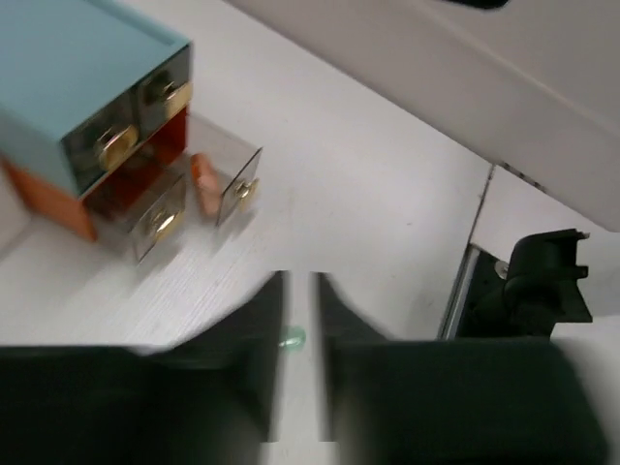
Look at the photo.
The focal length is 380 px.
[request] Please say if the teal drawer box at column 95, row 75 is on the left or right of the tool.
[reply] left
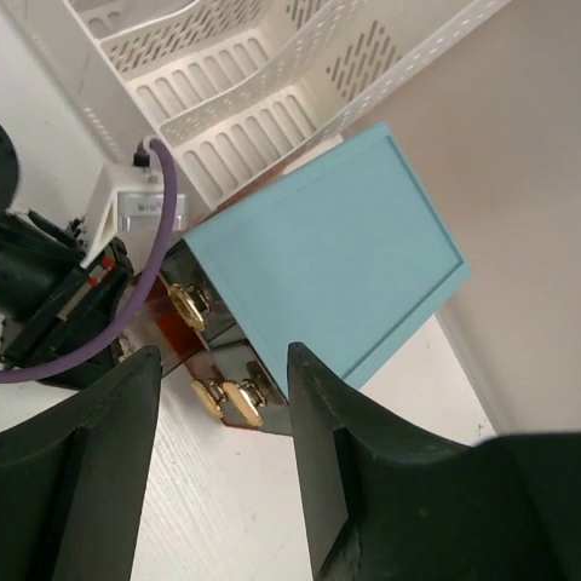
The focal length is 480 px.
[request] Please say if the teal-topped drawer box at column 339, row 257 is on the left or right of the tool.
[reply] right
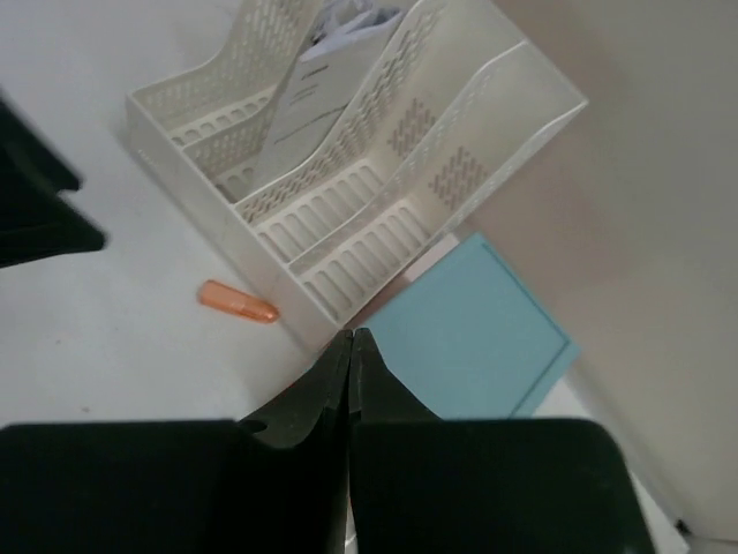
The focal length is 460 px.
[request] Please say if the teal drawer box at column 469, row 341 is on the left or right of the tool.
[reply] right
